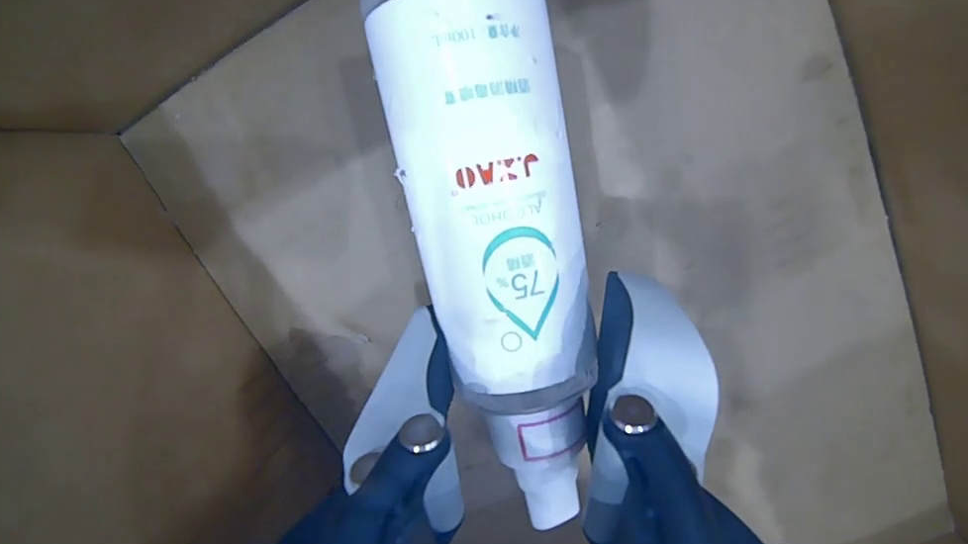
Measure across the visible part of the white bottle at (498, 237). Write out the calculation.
Real span: about 3.4 cm
Edges: (420, 251), (580, 223)
Span in the image = sqrt((580 - 420)^2 + (251 - 223)^2) = 162 px
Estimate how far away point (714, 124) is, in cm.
14.6
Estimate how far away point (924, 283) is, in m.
0.145
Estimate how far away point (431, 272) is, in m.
0.103
